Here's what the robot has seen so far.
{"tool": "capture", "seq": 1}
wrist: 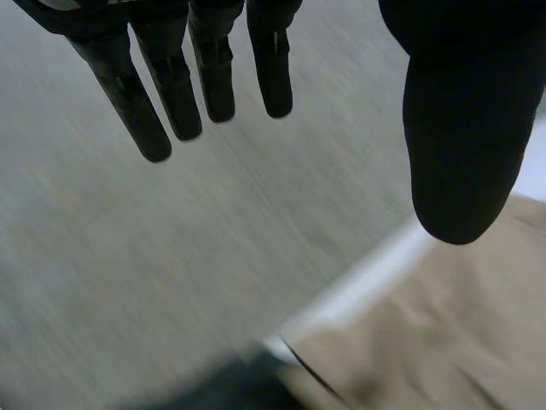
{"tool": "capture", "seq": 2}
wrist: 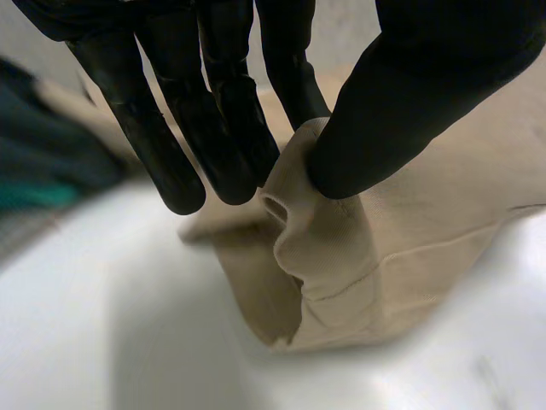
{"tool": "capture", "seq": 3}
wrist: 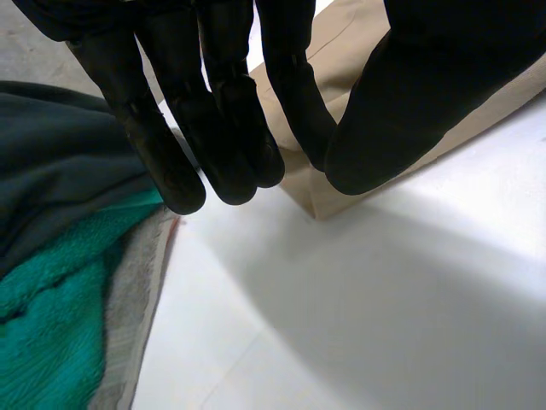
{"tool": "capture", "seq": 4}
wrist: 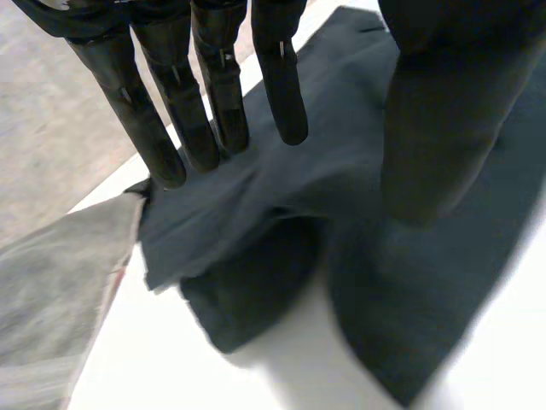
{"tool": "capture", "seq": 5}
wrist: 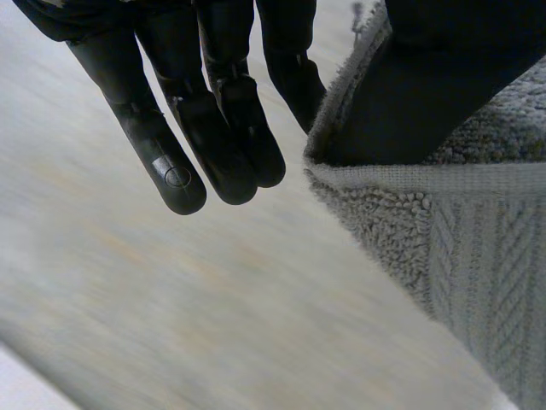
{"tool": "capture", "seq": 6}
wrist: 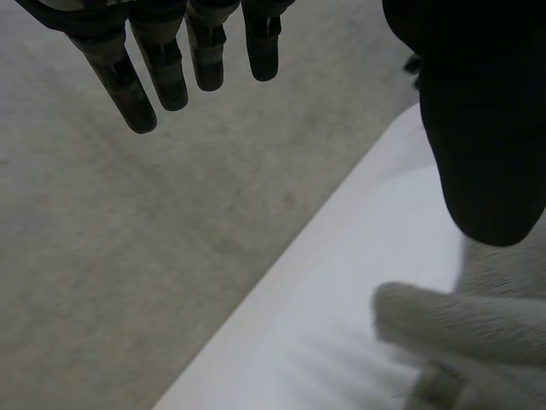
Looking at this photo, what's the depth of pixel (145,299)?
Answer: 63.1cm
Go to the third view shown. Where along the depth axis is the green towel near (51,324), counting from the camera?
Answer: 19.3cm
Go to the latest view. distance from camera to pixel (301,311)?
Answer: 47.9cm
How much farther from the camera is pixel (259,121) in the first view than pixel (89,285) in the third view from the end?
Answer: 33.7cm
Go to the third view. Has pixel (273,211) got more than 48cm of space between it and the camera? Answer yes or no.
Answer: No
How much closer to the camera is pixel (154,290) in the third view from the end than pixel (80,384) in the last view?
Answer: 27.0cm
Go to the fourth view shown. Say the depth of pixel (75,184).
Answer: 66.1cm
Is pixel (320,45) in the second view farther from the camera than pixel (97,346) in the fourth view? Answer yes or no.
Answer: Yes
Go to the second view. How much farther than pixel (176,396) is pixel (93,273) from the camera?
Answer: 7.0cm
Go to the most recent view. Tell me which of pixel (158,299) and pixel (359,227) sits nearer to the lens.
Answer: Pixel (359,227)
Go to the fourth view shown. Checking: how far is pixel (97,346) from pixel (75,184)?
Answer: 47.6cm
